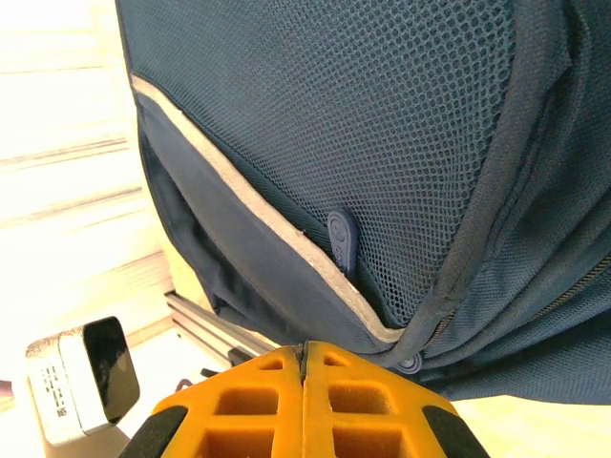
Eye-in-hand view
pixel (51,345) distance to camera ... 157 mm
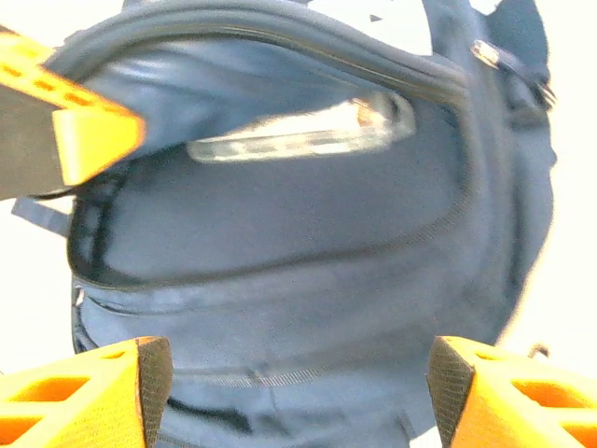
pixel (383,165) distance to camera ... 218 mm
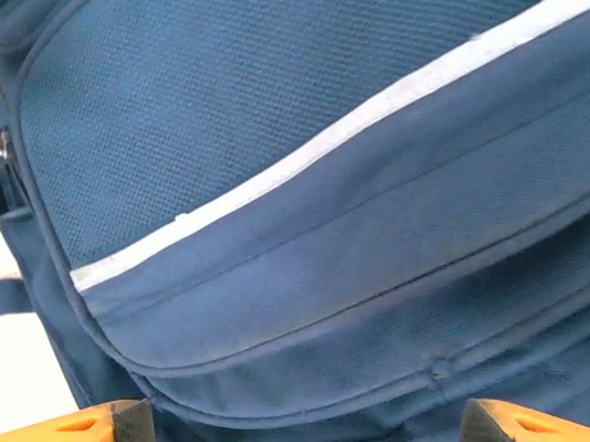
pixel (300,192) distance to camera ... 167 mm
